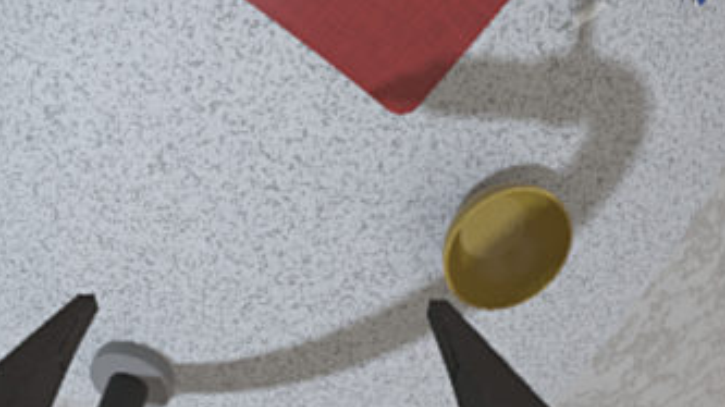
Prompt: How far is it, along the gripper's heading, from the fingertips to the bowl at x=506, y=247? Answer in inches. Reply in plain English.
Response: Measured along the approach axis, the fingertips are short of the bowl at x=506, y=247 by 8.8 inches.

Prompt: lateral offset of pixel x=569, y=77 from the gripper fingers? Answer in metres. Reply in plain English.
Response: The left-right offset of pixel x=569, y=77 with respect to the end effector is 0.228 metres right.

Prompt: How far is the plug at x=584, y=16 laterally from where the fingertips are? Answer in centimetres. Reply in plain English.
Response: The horizontal offset in the image from the tool tip to the plug at x=584, y=16 is 23.0 centimetres right.

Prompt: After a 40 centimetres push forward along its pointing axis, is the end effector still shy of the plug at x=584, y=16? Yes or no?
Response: No

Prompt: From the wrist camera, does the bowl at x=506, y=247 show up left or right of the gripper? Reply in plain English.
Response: The lateral correction needed for the bowl at x=506, y=247 is to the right.

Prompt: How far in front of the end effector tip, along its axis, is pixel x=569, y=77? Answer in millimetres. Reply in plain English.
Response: Ignoring sideways offset, pixel x=569, y=77 is ahead of the fingertips along the gripper's axis by 225 millimetres.

